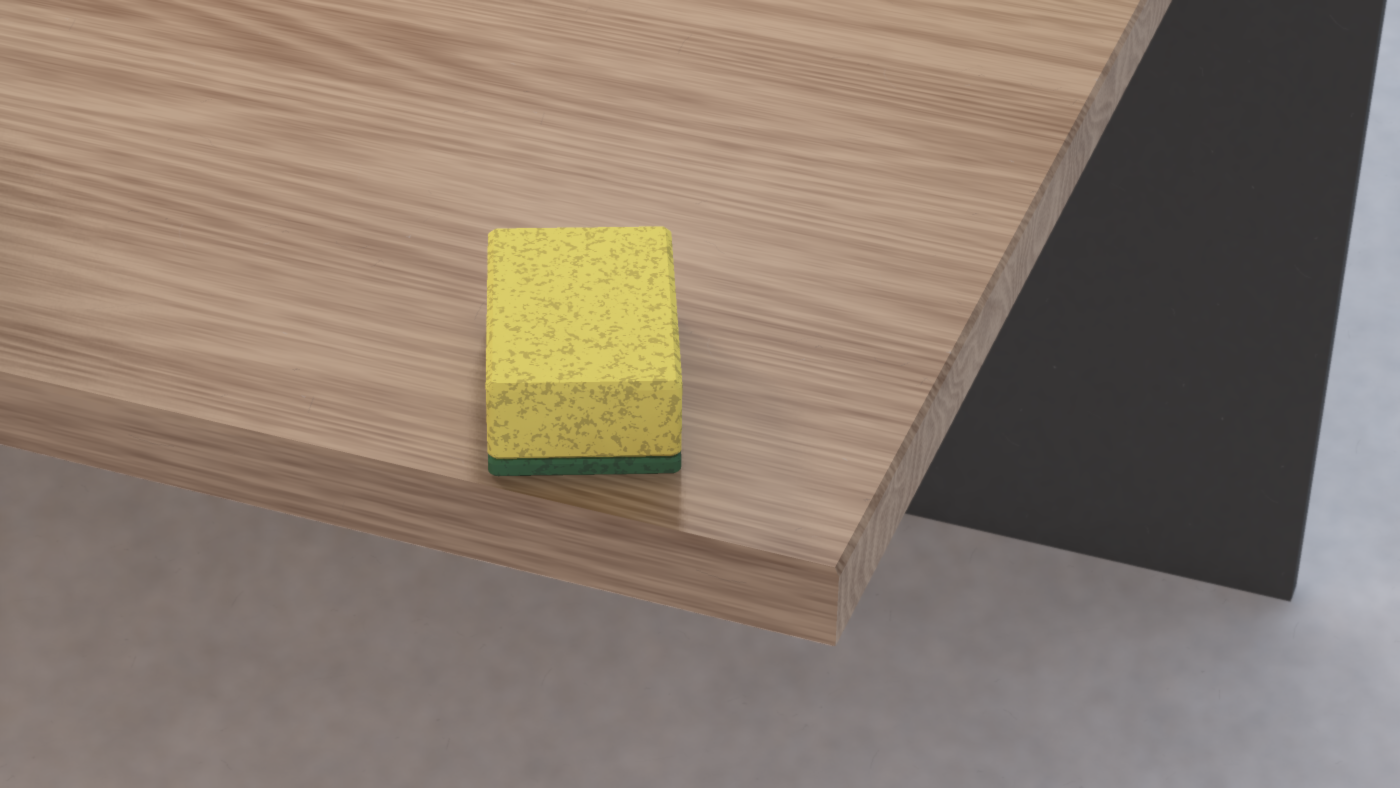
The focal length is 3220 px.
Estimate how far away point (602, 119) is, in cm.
116.3
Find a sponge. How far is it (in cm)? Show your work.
Location: (582, 352)
Edge pixels: (486, 352), (679, 350)
Apparent size = √((679 - 486)² + (352 - 350)²) = 193 px
Physical size ≈ 5.9 cm
Depth = focal length × physical size / apparent size = 3220 × 5.9 / 193 = 98.4 cm
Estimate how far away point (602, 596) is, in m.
2.287
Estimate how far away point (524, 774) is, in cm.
213.2
